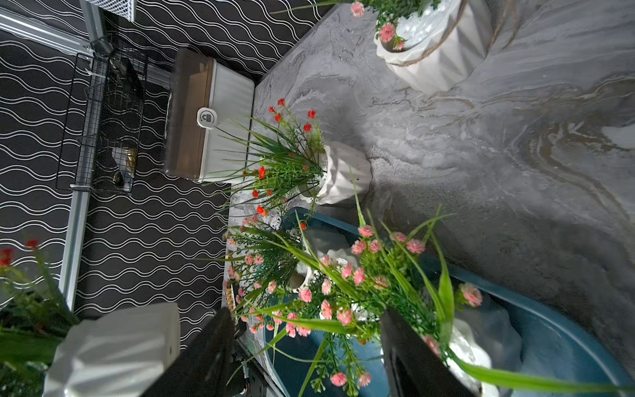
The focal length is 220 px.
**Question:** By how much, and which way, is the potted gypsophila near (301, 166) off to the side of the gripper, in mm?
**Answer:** left: 11 mm

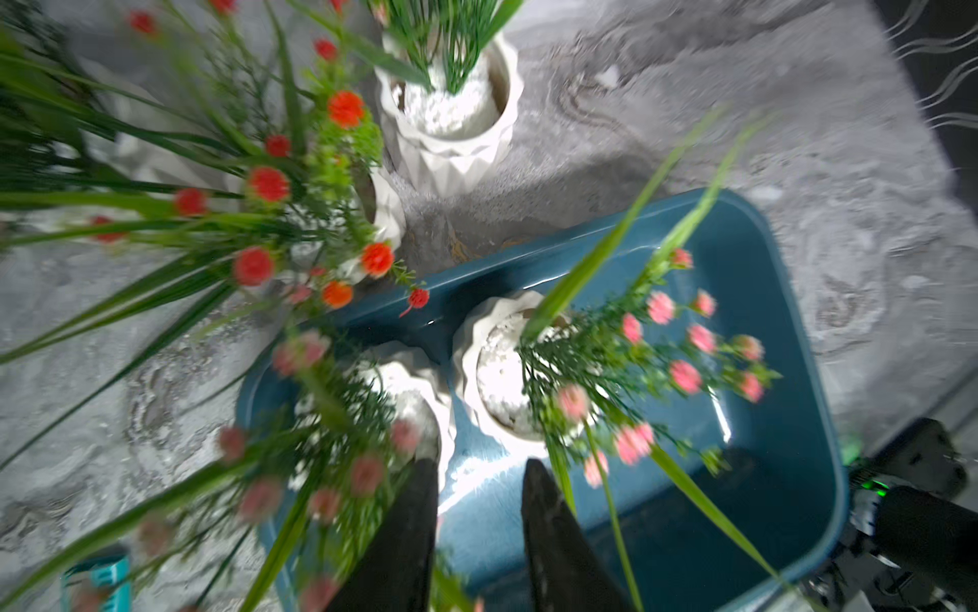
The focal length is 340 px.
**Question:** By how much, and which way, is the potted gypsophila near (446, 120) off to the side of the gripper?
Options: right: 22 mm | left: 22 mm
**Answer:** left: 22 mm

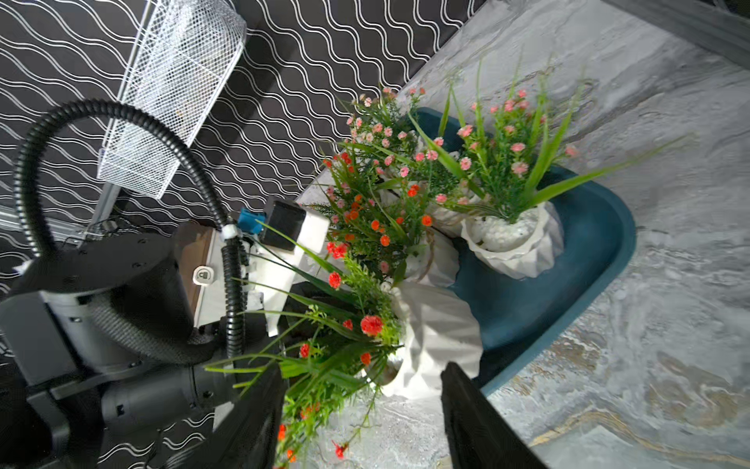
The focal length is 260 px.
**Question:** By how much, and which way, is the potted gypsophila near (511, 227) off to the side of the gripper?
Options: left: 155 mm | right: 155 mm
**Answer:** right: 155 mm

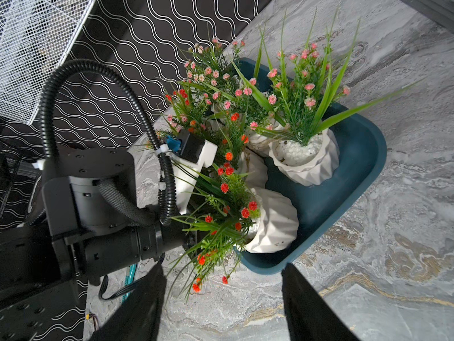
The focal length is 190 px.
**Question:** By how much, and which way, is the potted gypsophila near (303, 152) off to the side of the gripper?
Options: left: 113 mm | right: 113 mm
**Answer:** right: 113 mm

